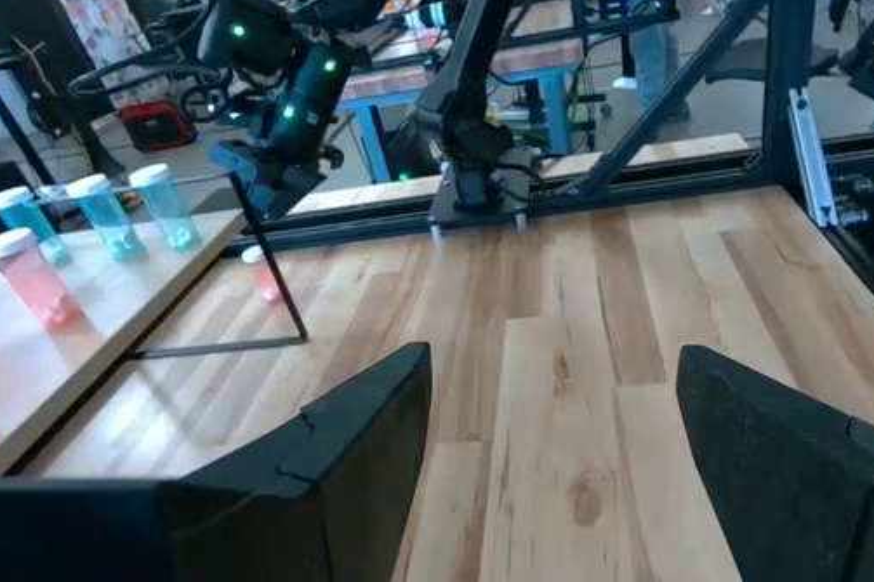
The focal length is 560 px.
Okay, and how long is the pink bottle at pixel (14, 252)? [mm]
66 millimeters
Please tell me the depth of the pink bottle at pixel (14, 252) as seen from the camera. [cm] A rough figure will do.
34 centimeters
